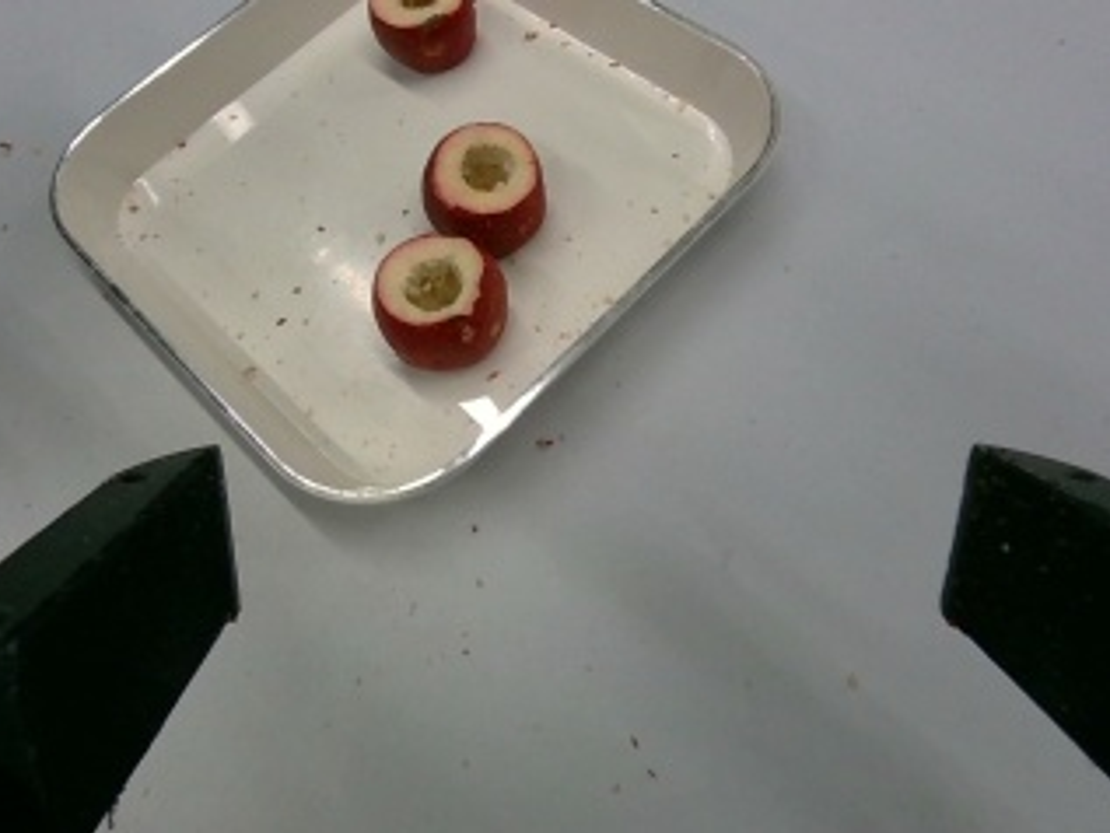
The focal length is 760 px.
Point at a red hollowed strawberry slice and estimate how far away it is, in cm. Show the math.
Pixel: (439, 281)
Edge pixels: (372, 302), (505, 302)
Span in pixels = 505 - 372 = 133 px
Actual span ≈ 2.9 cm
Depth = focal length × actual span / span in pixels = 760 × 2.9 / 133 = 16.6 cm
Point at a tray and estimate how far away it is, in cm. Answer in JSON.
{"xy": [236, 183], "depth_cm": 21.4}
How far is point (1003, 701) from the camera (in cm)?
14.3
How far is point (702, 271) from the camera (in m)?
0.188
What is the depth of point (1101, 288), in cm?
17.3
